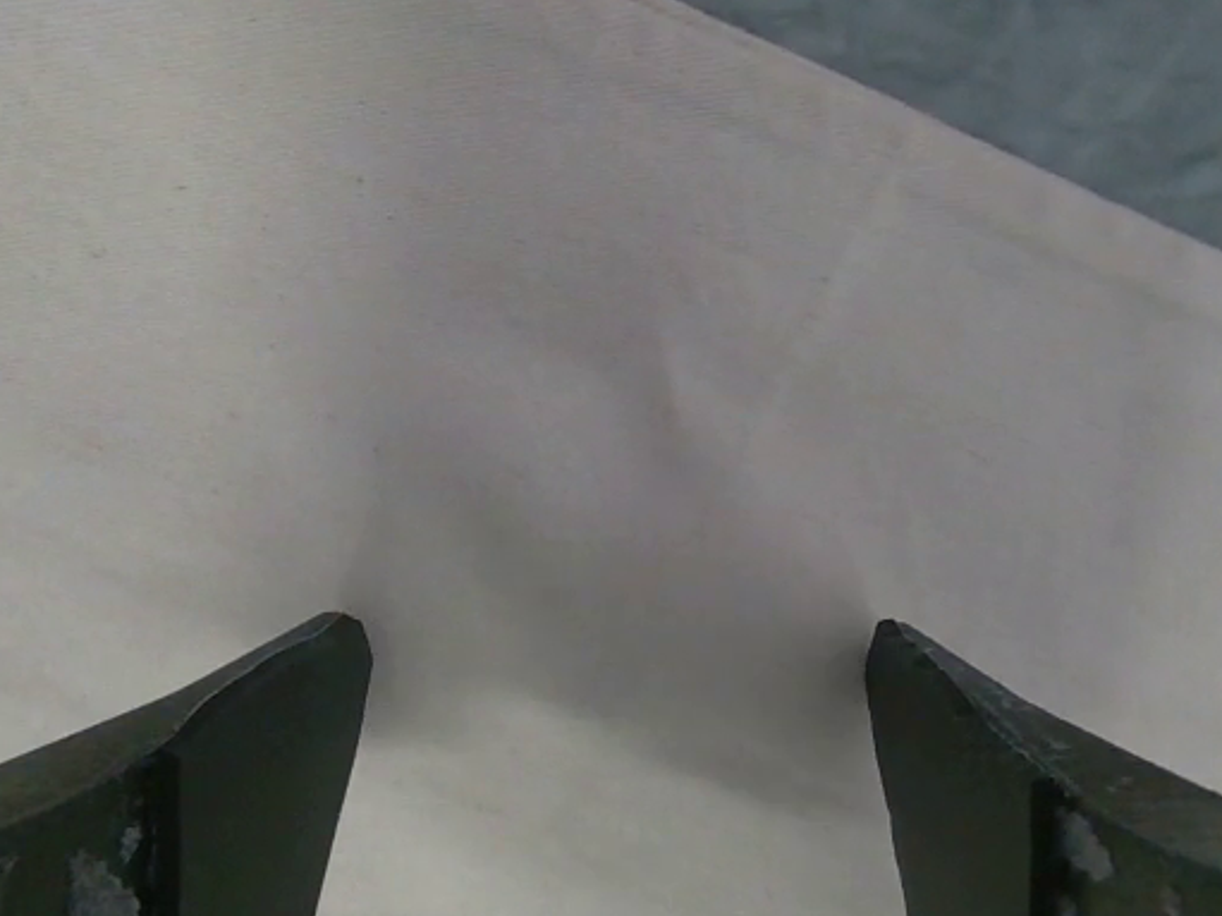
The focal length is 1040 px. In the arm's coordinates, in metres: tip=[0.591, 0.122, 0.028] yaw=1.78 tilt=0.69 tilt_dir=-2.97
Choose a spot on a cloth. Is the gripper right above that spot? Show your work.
Cloth: pixel (252, 281)
Where the gripper would land: (612, 626)
Error right in the image ≈ -0.050 m
Error up in the image ≈ 0.050 m
Image right, in the arm's axes = (cos(yaw), sin(yaw)) = (cos(1.78), sin(1.78)) = (-0.208, 0.978)
Image up, in the arm's axes = (-sin(yaw), cos(yaw)) = (-0.978, -0.208)
Move = error right × image right + error up × image up = -0.050 × (-0.208, 0.978) + 0.050 × (-0.978, -0.208) = (-0.038, -0.059) m
New position = tip + move = (0.591, 0.122) + (-0.038, -0.059) = (0.553, 0.063) m
Length of the move = √((-0.038)² + (-0.059)²) = 0.070 m
Lined up (within 0.02 m)? 0.070 ≥ 0.02, so no
